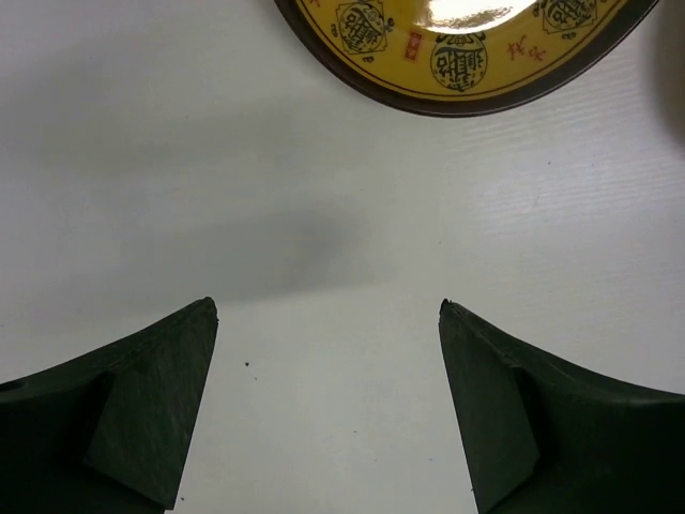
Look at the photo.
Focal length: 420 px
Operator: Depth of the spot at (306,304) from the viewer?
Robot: About 23.3 cm.
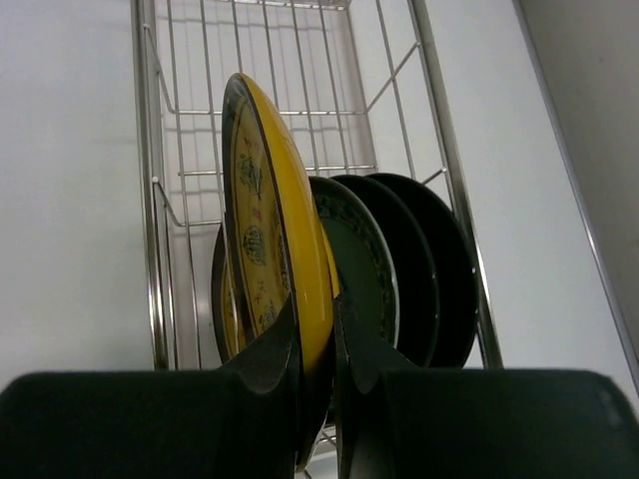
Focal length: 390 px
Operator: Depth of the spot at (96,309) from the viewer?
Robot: About 29.3 cm.
